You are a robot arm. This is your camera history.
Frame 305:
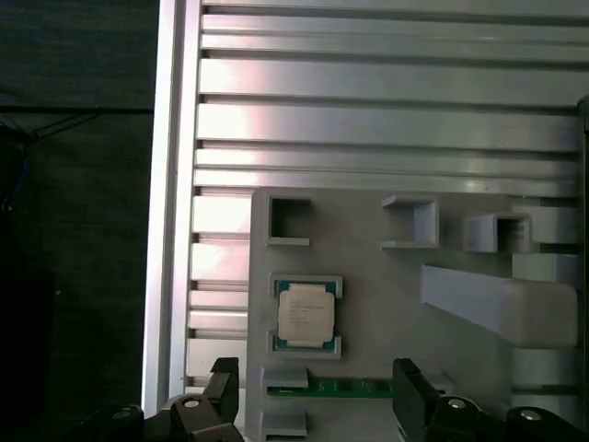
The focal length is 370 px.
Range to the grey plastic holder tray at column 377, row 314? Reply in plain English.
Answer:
Relative to the camera, the grey plastic holder tray at column 377, row 314 sits at a depth of 29.9 centimeters.
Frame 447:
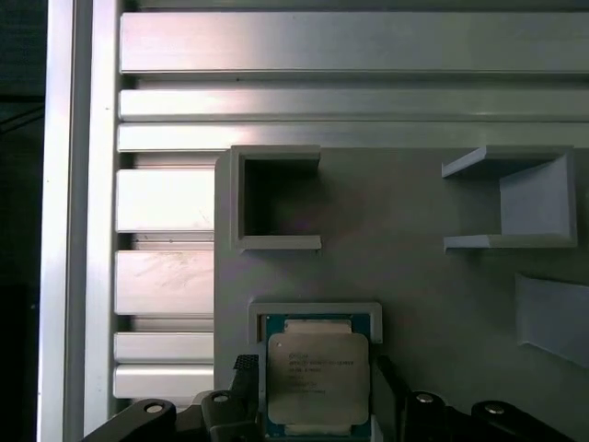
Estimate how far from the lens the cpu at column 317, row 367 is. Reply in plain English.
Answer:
The estimated depth of the cpu at column 317, row 367 from the camera is 15.3 centimeters.
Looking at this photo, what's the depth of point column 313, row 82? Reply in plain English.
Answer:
The camera's distance to point column 313, row 82 comes out to 18.3 centimeters.
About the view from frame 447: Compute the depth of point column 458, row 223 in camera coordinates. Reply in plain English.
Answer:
The estimated depth of point column 458, row 223 from the camera is 17.1 centimeters.
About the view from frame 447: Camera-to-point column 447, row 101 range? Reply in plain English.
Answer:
Along the camera's viewing axis, point column 447, row 101 is 18.1 centimeters out.
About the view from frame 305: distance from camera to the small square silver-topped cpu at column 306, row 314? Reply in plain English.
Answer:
The image puts the small square silver-topped cpu at column 306, row 314 at a depth of 28.3 centimeters.
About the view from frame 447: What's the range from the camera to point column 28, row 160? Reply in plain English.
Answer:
The distance between the lens and point column 28, row 160 is 103.8 centimeters.
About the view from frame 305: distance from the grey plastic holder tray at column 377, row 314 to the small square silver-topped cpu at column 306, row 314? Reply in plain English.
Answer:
The 3D distance between the grey plastic holder tray at column 377, row 314 and the small square silver-topped cpu at column 306, row 314 comes to 6.1 centimeters.
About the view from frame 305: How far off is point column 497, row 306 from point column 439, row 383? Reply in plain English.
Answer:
A string stretched from point column 439, row 383 to point column 497, row 306 would measure 12.6 centimeters.
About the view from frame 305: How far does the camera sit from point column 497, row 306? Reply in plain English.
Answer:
Measured from the camera, point column 497, row 306 is 17.9 centimeters away.
